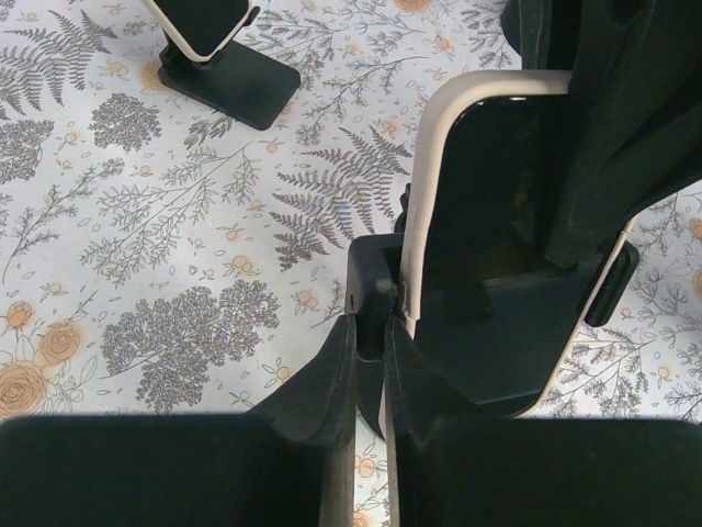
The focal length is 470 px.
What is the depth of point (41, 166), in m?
0.389
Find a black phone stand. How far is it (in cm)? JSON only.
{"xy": [240, 82], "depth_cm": 42.9}
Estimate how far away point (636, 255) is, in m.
0.156
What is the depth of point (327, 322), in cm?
36.9
